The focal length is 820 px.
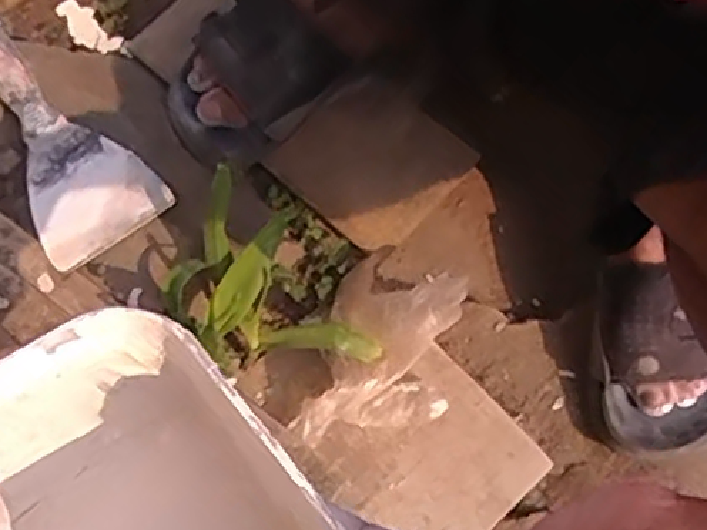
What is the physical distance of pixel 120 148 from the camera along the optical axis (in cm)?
60.4

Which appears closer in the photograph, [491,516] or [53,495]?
[53,495]

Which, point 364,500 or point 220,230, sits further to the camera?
point 364,500

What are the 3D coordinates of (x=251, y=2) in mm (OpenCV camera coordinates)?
(-82, -211, 663)

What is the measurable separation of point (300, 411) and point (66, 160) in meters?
0.252

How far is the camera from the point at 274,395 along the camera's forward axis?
62.4 cm

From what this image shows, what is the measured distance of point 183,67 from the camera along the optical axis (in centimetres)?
69.4

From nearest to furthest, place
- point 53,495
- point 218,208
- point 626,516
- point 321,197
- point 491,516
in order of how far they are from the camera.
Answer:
point 626,516
point 53,495
point 218,208
point 491,516
point 321,197

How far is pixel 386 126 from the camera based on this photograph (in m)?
0.694

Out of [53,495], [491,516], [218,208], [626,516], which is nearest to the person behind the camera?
[626,516]

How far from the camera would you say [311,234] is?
678 mm

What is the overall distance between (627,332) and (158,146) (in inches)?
14.89

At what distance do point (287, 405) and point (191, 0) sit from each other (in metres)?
0.366

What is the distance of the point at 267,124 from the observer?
0.665 meters

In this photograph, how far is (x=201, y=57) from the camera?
0.670 meters

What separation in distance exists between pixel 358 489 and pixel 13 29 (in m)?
0.478

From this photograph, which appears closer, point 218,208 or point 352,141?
point 218,208

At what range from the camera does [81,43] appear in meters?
0.731

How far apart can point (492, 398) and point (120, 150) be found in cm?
33.4

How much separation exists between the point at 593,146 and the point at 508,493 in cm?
32.0

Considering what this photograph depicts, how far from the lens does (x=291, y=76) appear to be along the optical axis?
2.111ft

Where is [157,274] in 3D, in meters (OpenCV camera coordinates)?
(-0.139, 0.007, 0.586)

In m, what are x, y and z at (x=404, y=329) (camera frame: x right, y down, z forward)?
(0.037, 0.047, 0.603)
